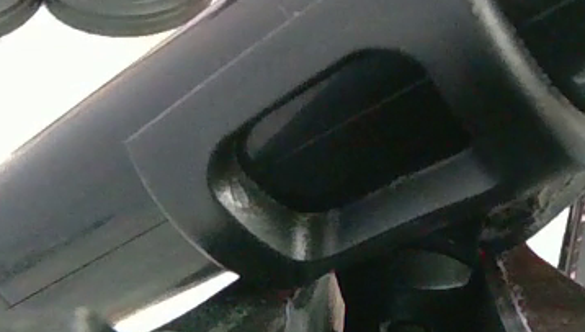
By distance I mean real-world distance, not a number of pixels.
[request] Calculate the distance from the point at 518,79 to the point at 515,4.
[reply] 0.7cm
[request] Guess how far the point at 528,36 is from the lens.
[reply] 6.3cm
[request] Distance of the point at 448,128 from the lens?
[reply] 6.9cm
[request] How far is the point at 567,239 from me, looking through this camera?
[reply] 35.2cm
